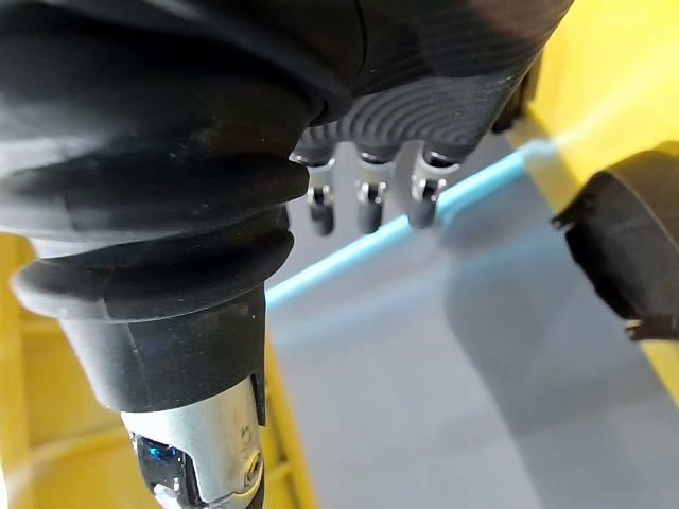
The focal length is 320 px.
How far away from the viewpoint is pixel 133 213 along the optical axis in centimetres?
4.9

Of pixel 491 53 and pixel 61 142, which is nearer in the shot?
pixel 61 142

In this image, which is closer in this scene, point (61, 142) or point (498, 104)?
point (61, 142)

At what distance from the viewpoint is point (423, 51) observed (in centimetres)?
6.9

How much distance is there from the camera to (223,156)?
0.053m

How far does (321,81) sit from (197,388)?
7.1 centimetres

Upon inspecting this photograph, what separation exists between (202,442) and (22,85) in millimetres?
81

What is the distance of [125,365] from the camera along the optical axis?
6.7 centimetres

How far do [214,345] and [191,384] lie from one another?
0.037 ft

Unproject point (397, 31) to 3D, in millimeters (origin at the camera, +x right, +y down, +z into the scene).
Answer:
(13, -46, 62)

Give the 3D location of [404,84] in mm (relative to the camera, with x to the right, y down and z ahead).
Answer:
(18, -44, 78)

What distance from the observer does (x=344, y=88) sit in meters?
0.063

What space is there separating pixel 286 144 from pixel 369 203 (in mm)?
126

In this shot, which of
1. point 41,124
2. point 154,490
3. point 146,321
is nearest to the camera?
point 41,124

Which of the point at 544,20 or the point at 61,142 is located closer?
the point at 61,142

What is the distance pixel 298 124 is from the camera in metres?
0.064

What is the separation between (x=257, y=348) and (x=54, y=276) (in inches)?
1.73

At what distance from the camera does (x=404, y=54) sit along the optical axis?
6.9cm

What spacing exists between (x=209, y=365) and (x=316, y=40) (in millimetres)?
68

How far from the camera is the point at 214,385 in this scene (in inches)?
3.02

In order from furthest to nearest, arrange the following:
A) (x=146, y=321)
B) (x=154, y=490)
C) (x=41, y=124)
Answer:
1. (x=154, y=490)
2. (x=146, y=321)
3. (x=41, y=124)

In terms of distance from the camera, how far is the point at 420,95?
0.276ft

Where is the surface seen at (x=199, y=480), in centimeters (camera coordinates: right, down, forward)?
(-3.6, 5.9, 8.8)
